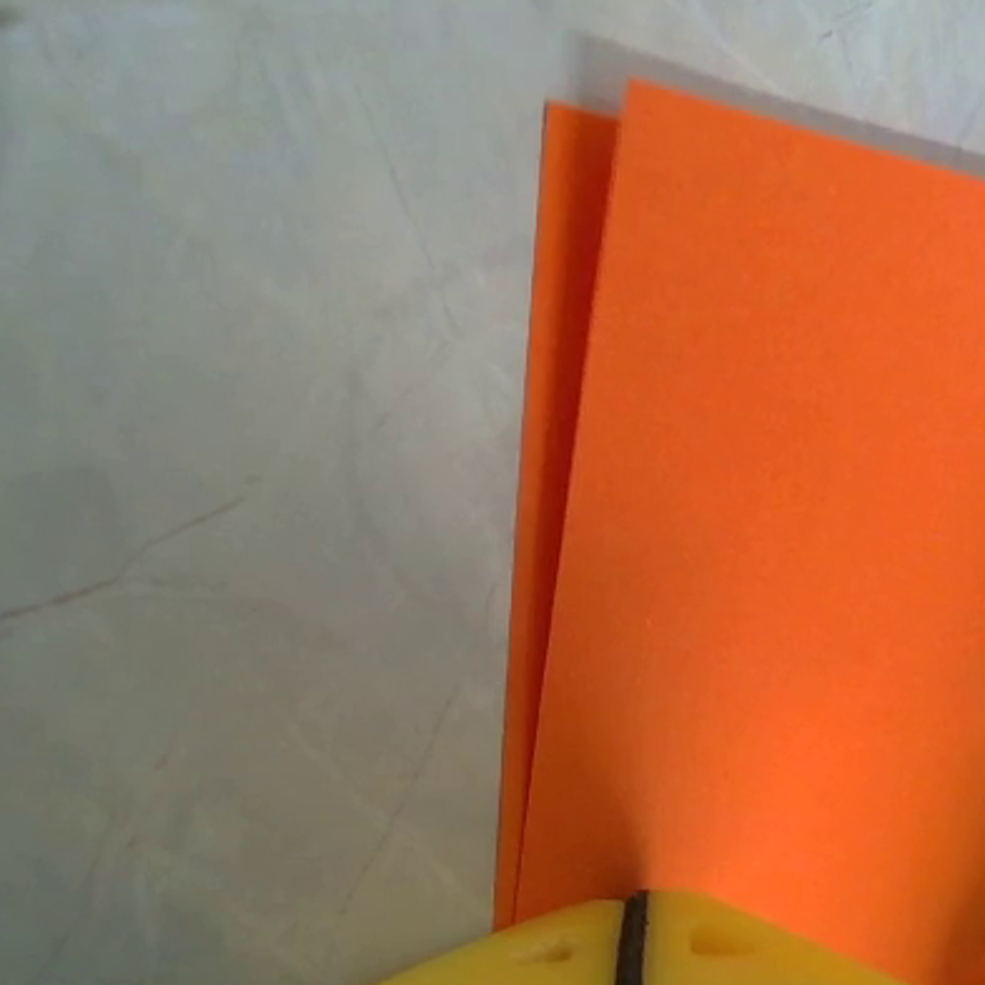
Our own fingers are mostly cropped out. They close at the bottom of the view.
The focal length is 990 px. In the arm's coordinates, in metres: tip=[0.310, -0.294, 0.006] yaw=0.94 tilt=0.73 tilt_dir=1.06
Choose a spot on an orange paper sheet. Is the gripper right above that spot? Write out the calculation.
Orange paper sheet: at (858, 377)
Where the gripper would land: (625, 947)
Gap right in the picture ≈ 0.023 m
Gap up in the picture ≈ 0.052 m
Picture right, in the arm's axes = (cos(yaw), sin(yaw)) = (cos(0.94), sin(0.94)) = (0.590, 0.808)
Picture up, in the arm's axes = (-sin(yaw), cos(yaw)) = (-0.808, 0.590)
Move = gap right × picture right + gap up × picture up = 0.023 × (0.590, 0.808) + 0.052 × (-0.808, 0.590) = (-0.028, 0.049) m
Target = tip + move = (0.310, -0.294) + (-0.028, 0.049) = (0.282, -0.245) m
Length of the move = √((-0.028)² + 0.049²) = 0.056 m
Lined up (within 0.02 m)? 0.056 ≥ 0.02, so no
